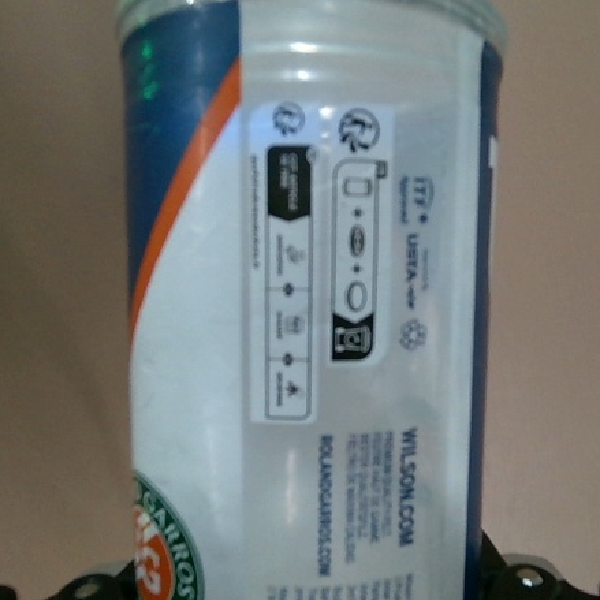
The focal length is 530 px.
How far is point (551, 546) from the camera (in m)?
0.299
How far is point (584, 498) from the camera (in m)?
0.299
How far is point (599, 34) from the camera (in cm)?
29.1
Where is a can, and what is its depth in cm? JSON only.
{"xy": [312, 130], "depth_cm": 7.9}
